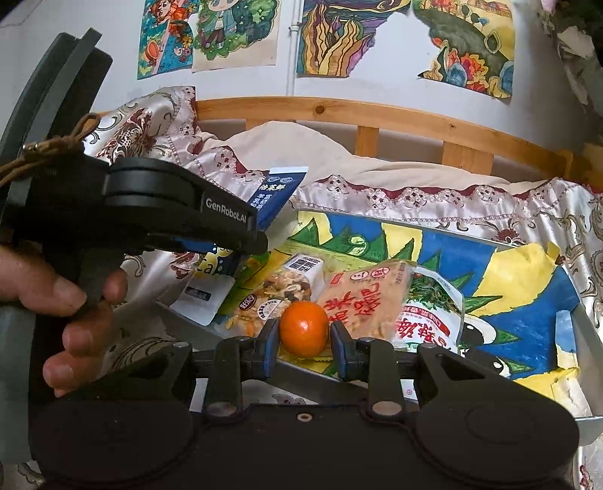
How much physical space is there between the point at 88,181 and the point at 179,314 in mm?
129

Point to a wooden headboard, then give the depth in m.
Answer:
(377,117), 0.523 m

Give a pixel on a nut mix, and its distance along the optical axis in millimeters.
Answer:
(278, 290), 220 millimeters

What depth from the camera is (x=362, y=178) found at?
478 mm

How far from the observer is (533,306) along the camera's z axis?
0.220m

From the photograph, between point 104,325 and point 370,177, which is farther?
point 370,177

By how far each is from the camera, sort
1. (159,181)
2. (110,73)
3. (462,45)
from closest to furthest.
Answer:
(159,181) → (462,45) → (110,73)

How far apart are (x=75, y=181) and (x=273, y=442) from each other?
0.333 feet

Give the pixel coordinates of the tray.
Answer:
[580,312]

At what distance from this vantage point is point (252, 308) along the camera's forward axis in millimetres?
200

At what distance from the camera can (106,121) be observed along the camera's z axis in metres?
0.381

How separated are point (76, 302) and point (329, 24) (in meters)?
0.717

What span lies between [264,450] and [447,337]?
0.184m

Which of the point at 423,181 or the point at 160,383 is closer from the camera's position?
the point at 160,383

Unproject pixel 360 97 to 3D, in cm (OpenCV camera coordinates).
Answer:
(12.6, -37.5, 56.2)

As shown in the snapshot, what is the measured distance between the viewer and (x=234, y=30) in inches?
21.24

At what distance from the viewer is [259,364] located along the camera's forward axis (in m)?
0.093

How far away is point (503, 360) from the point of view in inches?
6.70

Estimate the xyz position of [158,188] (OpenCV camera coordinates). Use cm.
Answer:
(-5.2, -2.5, 8.8)

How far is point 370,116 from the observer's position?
0.526m
